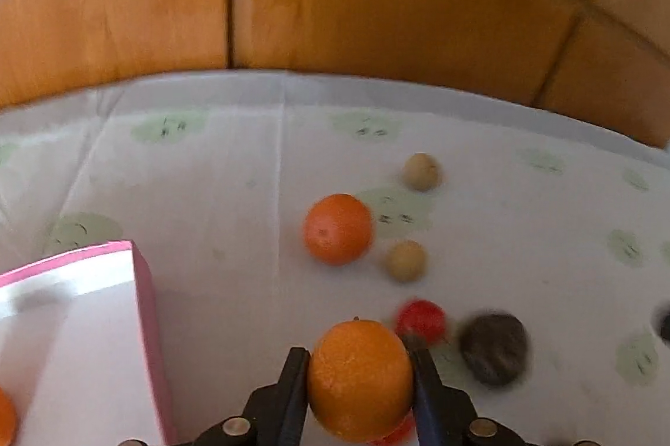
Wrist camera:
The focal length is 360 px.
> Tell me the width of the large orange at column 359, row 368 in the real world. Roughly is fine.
3 centimetres
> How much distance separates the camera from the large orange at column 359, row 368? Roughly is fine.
10 centimetres
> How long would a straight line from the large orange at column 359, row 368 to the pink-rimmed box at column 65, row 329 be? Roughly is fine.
16 centimetres
